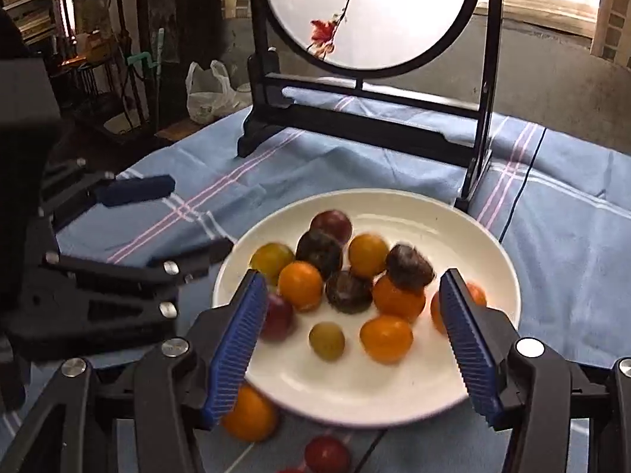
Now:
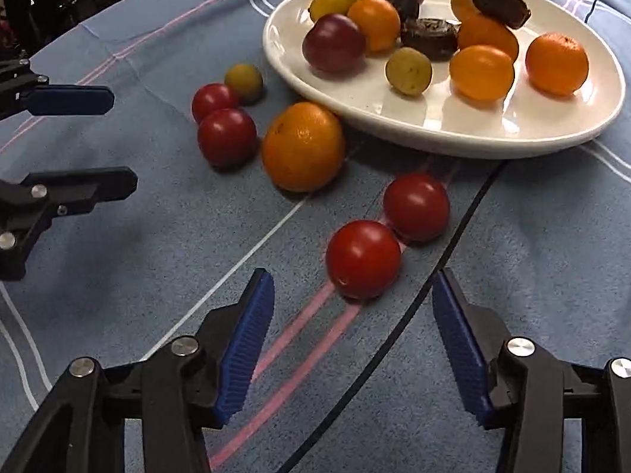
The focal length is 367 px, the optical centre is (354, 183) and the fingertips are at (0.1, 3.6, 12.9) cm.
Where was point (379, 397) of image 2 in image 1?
out of view
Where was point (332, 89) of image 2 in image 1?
[270, 352]
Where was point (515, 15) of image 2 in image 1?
[420, 282]
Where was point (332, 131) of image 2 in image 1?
[266, 409]
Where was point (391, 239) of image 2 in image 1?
out of view
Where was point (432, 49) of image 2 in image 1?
[349, 305]
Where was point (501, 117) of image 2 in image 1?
[402, 370]
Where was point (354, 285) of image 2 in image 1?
out of view
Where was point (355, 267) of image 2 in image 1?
out of view
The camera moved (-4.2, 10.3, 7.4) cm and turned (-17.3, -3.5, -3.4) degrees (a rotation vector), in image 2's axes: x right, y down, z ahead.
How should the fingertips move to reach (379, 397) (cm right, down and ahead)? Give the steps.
In image 1: out of view, so can't triangulate
Estimated depth ~ 11.9 cm
Right of the camera ~ 0.9 cm
Down from the camera ~ 7.9 cm
From the fingertips = (right, down, depth) - fingertips = (0.9, 7.9, 11.9) - (0.1, 3.6, 12.9) = (0.8, 4.3, -1.0) cm
Between the fingers? no
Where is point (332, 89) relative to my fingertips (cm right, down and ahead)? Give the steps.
In image 1: (270, 352)
Lens distortion: too large to triangulate
Estimated depth ~ 21.8 cm
Right of the camera = (x - centre x) * depth / focal length = (332 - 354) * 21.8 / 367 = -1.3 cm
Down from the camera = (y - centre y) * depth / focal length = (89 - 183) * 21.8 / 367 = -5.6 cm
From the fingertips = (right, down, depth) - fingertips = (-1.3, -5.6, 21.8) - (0.1, 3.6, 12.9) = (-1.4, -9.2, 8.9) cm
Between the fingers? no
